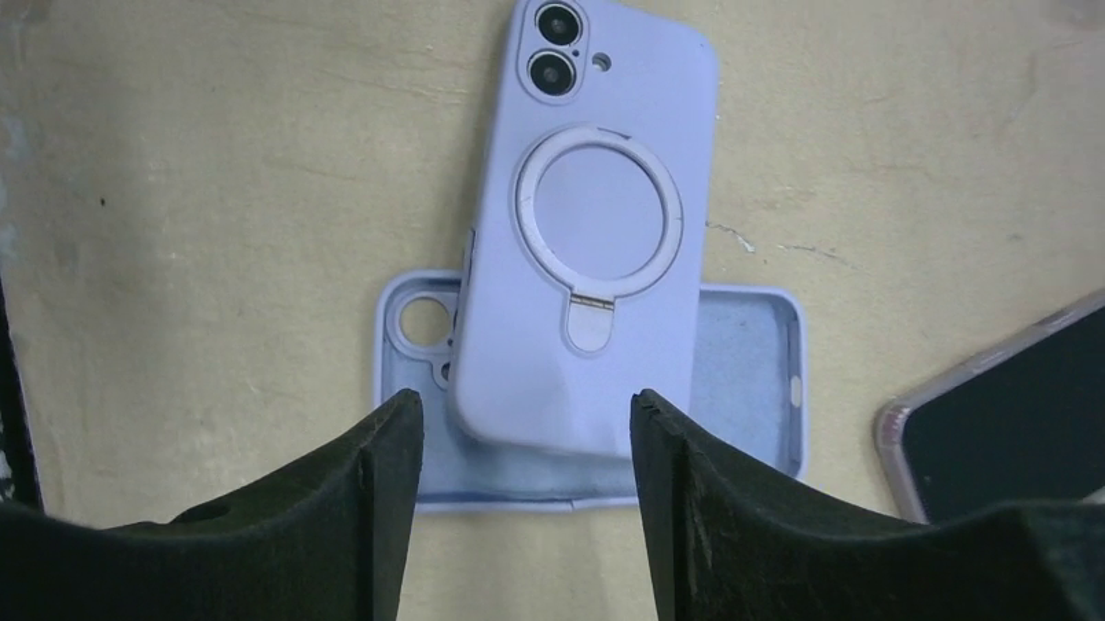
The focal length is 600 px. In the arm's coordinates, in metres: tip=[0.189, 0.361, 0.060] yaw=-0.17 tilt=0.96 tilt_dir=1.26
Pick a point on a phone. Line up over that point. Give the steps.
Phone: pixel (584, 250)
Going straight down, the gripper lands at: (512, 396)
Error right in the image ≈ 0.024 m
Error up in the image ≈ 0.044 m
Image right, in the arm's axes = (cos(yaw), sin(yaw)) = (cos(-0.17), sin(-0.17)) = (0.986, -0.169)
Image up, in the arm's axes = (-sin(yaw), cos(yaw)) = (0.169, 0.986)
Move = error right · image right + error up · image up = 0.024 · (0.986, -0.169) + 0.044 · (0.169, 0.986) = (0.031, 0.039) m
Goal = tip + move = (0.189, 0.361) + (0.031, 0.039) = (0.220, 0.400) m
Distance to move = √(0.031² + 0.039²) = 0.050 m
Already lined up (within 0.02 m)? 0.050 ≥ 0.02, so no
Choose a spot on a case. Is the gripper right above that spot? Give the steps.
Case: pixel (480, 477)
Going straight down, the gripper lands at: (512, 396)
Error right in the image ≈ -0.006 m
Error up in the image ≈ -0.028 m
Image right, in the arm's axes = (cos(yaw), sin(yaw)) = (cos(-0.17), sin(-0.17)) = (0.986, -0.169)
Image up, in the arm's axes = (-sin(yaw), cos(yaw)) = (0.169, 0.986)
Move = error right · image right + error up · image up = -0.006 · (0.986, -0.169) + (-0.028) · (0.169, 0.986) = (-0.011, -0.027) m
Goal = tip + move = (0.189, 0.361) + (-0.011, -0.027) = (0.178, 0.334) m
Distance to move = √((-0.011)² + (-0.027)²) = 0.029 m
Lined up (within 0.02 m)? 0.029 ≥ 0.02, so no
